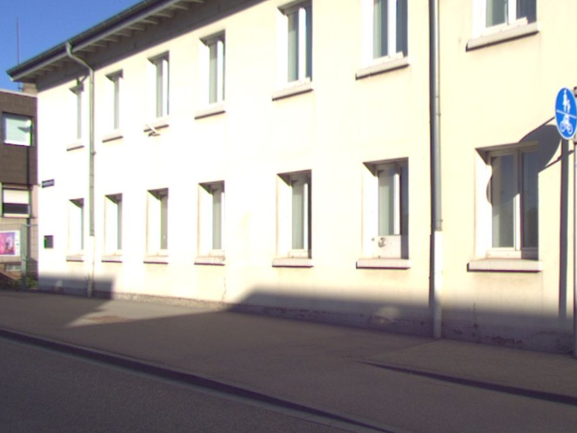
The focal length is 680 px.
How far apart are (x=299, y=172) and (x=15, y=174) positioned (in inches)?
812

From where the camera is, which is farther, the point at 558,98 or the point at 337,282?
the point at 337,282

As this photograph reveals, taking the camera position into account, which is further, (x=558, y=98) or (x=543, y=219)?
(x=543, y=219)

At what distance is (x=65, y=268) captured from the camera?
64.7ft

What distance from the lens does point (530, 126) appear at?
864 centimetres

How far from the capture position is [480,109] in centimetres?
928

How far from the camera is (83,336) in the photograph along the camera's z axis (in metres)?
11.3

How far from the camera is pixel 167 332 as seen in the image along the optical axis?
11.4m

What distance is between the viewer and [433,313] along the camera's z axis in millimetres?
9787

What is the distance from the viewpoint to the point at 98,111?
18.5m

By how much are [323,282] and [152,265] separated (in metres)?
5.71

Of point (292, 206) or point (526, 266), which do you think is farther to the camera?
point (292, 206)

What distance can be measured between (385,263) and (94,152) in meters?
10.7

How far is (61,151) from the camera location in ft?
66.4

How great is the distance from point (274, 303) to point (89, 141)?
8479 mm

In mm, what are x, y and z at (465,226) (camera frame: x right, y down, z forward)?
(2495, 127, 9349)

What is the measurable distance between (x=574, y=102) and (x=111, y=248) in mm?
13246

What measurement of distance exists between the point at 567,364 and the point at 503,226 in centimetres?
234

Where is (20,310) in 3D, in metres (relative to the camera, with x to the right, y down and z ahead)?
(-6.03, 2.10, 16.20)

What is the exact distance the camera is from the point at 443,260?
9.64 meters

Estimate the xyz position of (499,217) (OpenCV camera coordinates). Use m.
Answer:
(3.05, 0.02, 9.57)

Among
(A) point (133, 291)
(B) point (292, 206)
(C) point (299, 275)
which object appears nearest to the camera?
(C) point (299, 275)

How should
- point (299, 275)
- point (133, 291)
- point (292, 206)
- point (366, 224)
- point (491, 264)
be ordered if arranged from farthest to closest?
point (133, 291) → point (292, 206) → point (299, 275) → point (366, 224) → point (491, 264)
